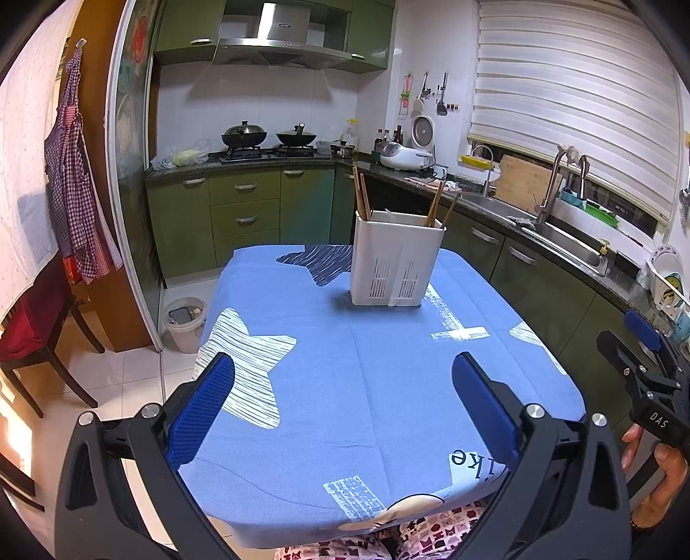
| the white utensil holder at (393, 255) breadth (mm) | 142 |
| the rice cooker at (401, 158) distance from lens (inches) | 60.0 |
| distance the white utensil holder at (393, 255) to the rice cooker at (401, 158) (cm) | 135.9 |
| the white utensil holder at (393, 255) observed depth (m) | 0.424 |
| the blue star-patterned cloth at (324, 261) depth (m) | 0.608 |
